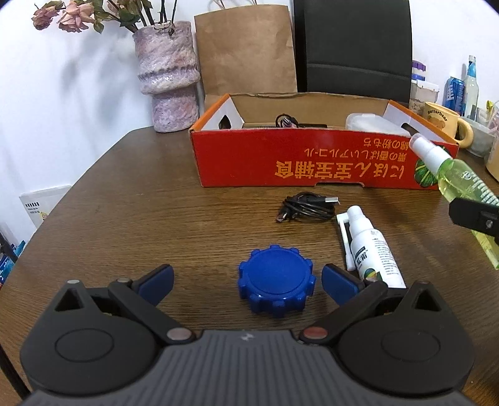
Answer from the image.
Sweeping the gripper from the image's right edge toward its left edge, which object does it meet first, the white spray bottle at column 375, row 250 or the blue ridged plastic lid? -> the white spray bottle
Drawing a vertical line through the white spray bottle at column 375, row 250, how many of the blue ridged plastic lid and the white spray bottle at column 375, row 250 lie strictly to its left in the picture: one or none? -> one
